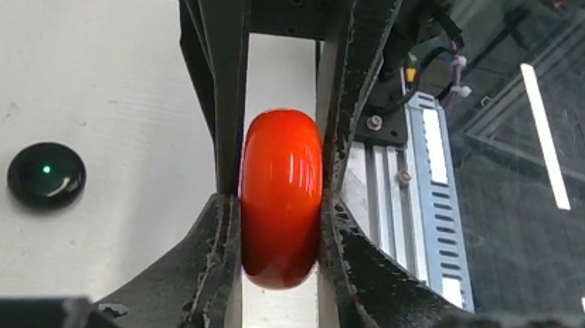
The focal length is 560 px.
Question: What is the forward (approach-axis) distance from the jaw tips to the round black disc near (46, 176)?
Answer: approximately 12.9 centimetres

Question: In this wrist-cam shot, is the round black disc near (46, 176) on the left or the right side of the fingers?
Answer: left

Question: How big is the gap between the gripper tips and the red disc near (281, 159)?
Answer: approximately 2.0 centimetres

